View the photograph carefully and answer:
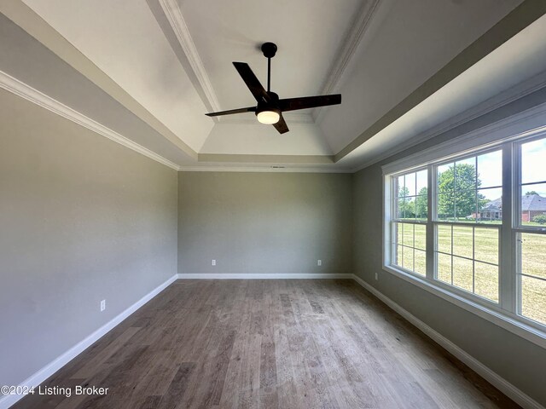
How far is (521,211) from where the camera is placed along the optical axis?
1810 mm

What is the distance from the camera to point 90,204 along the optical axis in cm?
249

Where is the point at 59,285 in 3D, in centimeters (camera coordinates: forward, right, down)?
(210, -202, 76)

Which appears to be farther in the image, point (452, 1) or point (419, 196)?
point (419, 196)

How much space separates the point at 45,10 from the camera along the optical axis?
1291mm

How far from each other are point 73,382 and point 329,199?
4.59 meters

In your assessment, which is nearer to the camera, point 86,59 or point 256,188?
point 86,59

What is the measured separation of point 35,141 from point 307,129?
11.6 feet

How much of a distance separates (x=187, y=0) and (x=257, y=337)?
10.9 feet

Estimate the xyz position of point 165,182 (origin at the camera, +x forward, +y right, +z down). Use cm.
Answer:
(427, -208, -42)

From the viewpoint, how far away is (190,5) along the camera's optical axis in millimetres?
1794

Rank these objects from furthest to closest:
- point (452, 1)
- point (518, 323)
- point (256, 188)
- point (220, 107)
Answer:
point (256, 188)
point (220, 107)
point (518, 323)
point (452, 1)

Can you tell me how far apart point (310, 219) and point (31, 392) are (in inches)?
172

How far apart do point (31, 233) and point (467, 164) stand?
13.6ft

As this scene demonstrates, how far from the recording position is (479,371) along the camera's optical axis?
2006mm

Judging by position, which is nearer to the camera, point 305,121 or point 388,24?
point 388,24

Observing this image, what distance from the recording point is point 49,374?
6.46ft

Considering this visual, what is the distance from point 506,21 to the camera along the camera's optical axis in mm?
1224

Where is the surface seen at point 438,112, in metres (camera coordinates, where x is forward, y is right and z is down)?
(2.17, 1.62, -0.89)

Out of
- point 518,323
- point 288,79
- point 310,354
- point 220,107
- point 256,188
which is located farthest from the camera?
point 256,188

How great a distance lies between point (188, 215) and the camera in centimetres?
488

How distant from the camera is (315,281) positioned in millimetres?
4754

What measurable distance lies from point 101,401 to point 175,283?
9.41 feet
